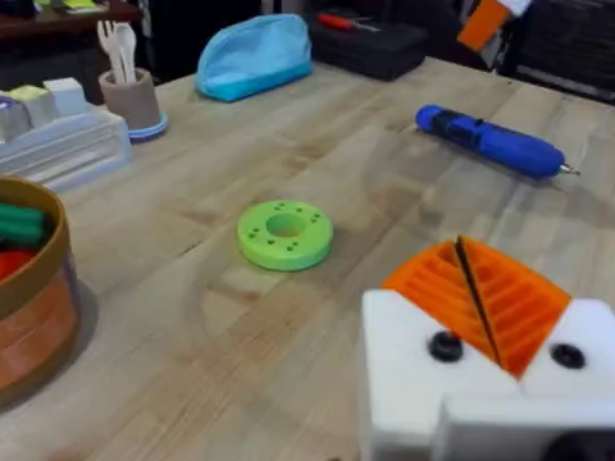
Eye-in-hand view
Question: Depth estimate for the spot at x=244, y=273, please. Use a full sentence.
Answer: The scene depth at the spot at x=244, y=273 is 41.3 centimeters.

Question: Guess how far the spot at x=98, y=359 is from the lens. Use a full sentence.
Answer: The spot at x=98, y=359 has a depth from the camera of 33.5 centimeters.

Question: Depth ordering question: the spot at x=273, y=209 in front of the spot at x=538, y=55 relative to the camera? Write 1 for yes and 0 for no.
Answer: 1

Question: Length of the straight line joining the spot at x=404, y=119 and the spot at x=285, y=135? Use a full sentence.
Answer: Measured point to point, the spot at x=404, y=119 and the spot at x=285, y=135 are 19.3 centimeters apart.

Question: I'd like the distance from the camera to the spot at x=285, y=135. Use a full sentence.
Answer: From the viewpoint of this photo, the spot at x=285, y=135 is 62.8 centimeters away.

